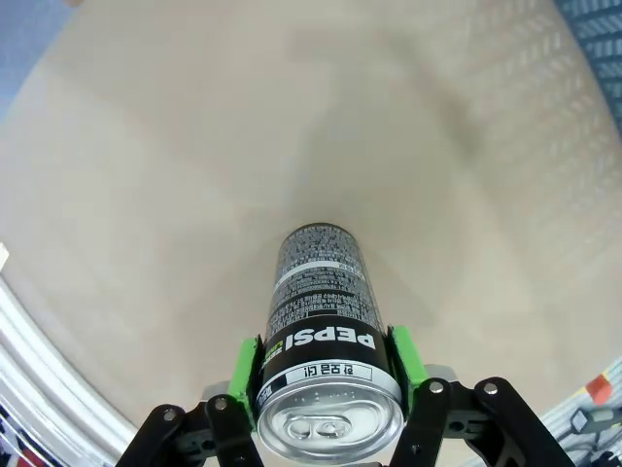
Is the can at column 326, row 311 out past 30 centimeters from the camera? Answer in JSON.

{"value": false}

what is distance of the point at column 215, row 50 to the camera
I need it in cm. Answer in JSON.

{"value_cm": 19.9}

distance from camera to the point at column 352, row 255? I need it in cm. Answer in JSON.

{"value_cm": 19.9}

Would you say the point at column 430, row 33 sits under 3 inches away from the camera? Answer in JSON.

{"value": false}

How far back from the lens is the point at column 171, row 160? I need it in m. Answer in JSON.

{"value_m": 0.227}

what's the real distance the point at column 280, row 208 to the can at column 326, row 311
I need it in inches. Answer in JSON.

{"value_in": 4.7}

